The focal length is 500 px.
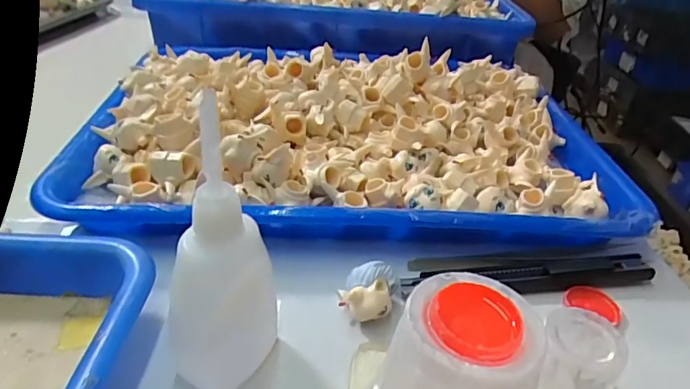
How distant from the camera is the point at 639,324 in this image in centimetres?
24.4

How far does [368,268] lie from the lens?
0.228m

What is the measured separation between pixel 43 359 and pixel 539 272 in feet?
0.745

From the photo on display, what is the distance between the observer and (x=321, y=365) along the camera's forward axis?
21.4cm

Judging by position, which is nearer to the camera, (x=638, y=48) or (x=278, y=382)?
(x=278, y=382)

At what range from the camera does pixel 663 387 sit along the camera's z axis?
0.214 meters

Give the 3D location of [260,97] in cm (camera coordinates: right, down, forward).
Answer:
(-5.5, -6.3, 32.6)

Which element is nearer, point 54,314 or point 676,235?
point 54,314

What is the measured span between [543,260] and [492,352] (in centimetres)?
15.1

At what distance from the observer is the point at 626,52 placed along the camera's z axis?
6.974 ft

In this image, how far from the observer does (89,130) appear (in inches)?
11.89

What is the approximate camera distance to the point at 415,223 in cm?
25.3

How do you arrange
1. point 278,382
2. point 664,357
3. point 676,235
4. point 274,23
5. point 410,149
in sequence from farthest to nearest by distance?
point 676,235, point 274,23, point 410,149, point 664,357, point 278,382

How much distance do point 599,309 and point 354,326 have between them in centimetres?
12.1

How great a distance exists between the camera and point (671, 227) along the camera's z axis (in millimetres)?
711

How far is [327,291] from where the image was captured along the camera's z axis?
24.6 cm

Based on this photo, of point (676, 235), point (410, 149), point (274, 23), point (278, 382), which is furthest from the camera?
point (676, 235)

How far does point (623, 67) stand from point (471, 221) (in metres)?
2.354

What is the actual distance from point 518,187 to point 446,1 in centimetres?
22.5

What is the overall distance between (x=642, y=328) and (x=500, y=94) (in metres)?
0.192

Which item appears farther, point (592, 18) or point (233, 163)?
point (592, 18)

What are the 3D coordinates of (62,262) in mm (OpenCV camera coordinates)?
(-124, 30, 221)

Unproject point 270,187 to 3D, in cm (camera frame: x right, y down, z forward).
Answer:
(-4.0, -0.4, 27.1)
